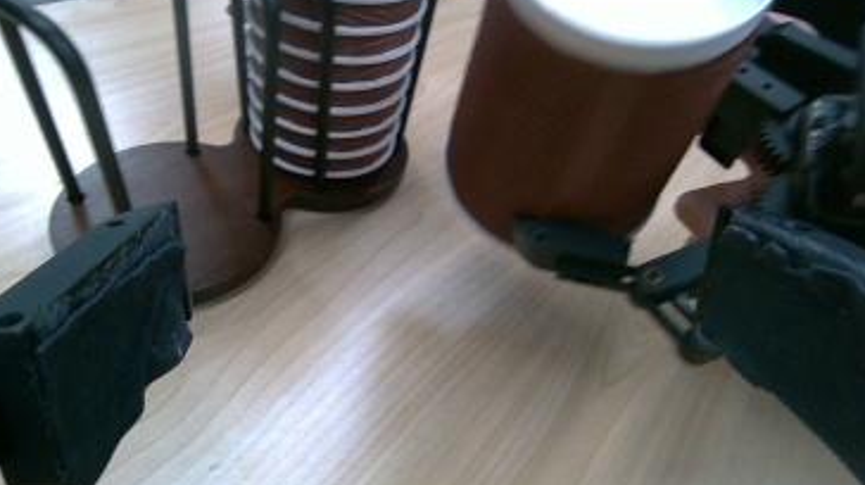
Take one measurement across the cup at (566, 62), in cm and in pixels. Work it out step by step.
Physical span ≈ 7.2 cm
Edge pixels: (478, 38), (714, 103)
Span in the image = √((714 − 478)² + (103 − 38)²) = 245 px
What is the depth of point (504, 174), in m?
0.179
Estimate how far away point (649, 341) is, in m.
0.264
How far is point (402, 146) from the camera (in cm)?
32.4
